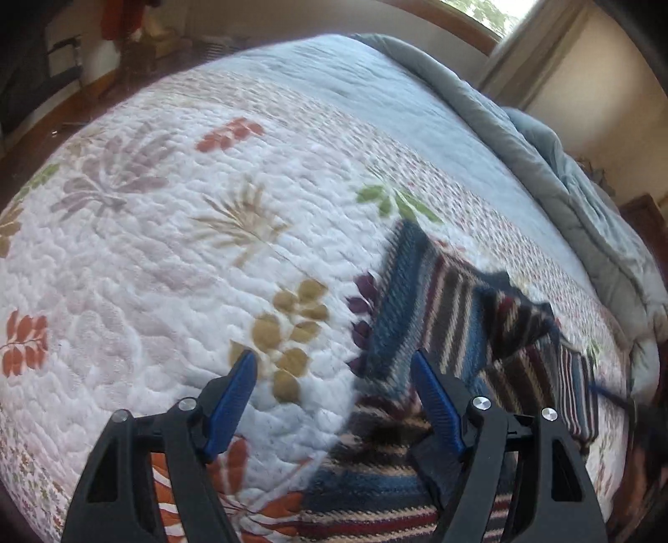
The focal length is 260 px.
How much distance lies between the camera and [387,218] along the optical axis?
0.934ft

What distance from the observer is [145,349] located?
0.452ft

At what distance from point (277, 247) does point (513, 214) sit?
1.839 ft

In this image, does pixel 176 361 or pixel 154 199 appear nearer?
pixel 176 361

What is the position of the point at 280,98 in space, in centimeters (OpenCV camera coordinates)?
(-9.2, -31.8, 35.1)

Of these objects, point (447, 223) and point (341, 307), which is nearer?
point (341, 307)

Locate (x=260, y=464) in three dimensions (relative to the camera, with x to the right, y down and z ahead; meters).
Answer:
(-0.047, 0.116, 0.130)

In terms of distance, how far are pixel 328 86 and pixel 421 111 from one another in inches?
11.70

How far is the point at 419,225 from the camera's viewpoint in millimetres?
305

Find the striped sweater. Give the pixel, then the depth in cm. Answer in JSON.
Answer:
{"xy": [454, 317], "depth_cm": 23.9}

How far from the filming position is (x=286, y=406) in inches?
6.12

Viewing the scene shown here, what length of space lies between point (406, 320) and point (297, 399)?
112 millimetres

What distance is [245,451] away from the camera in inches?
5.15

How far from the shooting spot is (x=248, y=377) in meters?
0.108

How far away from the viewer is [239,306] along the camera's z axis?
0.583 ft

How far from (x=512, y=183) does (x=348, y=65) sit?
2.040 feet

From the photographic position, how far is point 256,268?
197 mm

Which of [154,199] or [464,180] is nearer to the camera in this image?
[154,199]
